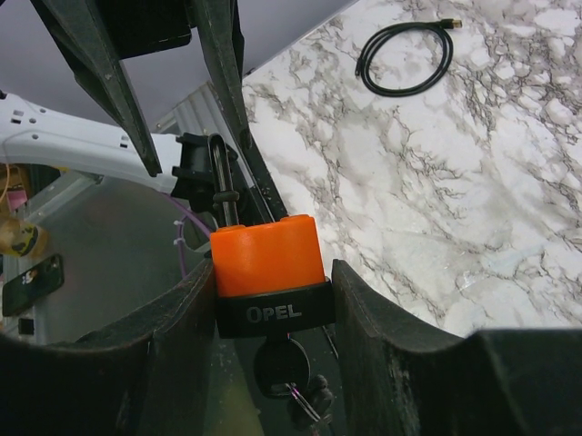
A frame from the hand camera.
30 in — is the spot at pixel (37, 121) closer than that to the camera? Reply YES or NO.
YES
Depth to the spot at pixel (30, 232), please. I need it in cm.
about 70.6 cm
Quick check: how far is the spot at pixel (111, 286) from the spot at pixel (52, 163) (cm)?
about 30.6 cm
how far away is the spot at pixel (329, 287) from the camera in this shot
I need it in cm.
about 13.3 cm
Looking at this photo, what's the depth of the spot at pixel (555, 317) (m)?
about 0.368 m
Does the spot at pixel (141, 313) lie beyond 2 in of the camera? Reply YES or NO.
YES
